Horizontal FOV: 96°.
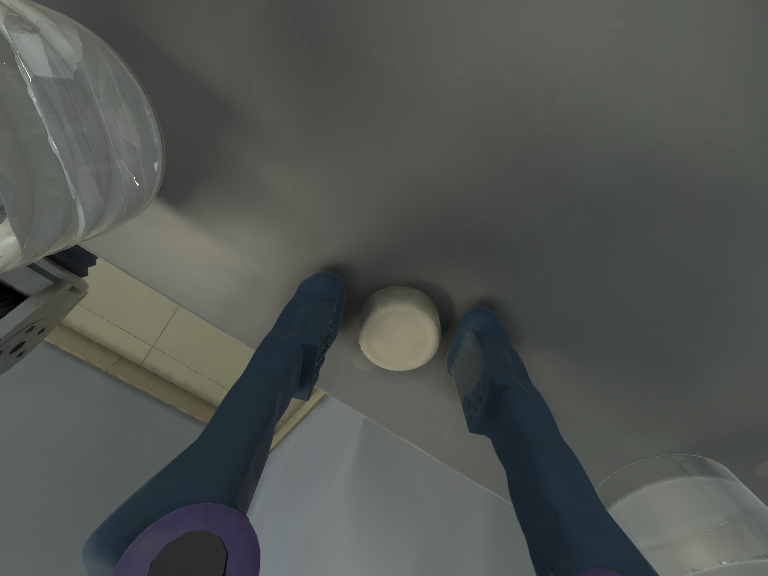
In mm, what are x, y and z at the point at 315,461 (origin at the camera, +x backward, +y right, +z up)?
(-888, -174, -441)

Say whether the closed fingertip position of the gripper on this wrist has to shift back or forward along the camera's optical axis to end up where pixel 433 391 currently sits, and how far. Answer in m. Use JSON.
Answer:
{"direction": "forward", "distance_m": 0.020}

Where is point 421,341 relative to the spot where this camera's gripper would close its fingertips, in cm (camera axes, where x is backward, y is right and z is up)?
(0.7, 0.8, -0.6)

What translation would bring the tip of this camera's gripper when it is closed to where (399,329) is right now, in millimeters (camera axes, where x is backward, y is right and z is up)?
(9, 0, -1)

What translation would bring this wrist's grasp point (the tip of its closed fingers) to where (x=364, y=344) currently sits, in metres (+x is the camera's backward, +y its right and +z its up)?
(0.006, -0.013, -0.007)

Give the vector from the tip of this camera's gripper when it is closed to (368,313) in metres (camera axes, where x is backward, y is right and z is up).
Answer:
(0.010, -0.011, 0.005)

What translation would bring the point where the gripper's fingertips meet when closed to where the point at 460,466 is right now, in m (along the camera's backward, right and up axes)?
(-0.041, 0.033, -0.076)

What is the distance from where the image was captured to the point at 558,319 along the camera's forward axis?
137 millimetres

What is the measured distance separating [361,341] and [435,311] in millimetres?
30

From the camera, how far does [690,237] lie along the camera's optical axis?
0.121 meters

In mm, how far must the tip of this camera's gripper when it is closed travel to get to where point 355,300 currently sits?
19

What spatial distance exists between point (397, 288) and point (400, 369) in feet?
0.102

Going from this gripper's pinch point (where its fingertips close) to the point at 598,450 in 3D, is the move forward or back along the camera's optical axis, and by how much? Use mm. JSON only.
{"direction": "forward", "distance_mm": 33}

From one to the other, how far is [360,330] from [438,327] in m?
0.028

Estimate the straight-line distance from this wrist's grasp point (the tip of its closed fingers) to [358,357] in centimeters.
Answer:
2.6

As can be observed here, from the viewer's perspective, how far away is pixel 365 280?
0.132 metres

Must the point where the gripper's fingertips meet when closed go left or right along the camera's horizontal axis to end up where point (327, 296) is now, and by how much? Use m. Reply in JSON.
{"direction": "left", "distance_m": 0.024}

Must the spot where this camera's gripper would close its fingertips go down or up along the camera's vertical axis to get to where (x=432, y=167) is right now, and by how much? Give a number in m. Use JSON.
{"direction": "up", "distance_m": 0.053}

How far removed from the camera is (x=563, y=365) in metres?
0.146

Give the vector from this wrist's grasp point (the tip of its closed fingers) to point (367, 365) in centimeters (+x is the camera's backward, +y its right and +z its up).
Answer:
(-1.4, -1.2, -1.9)
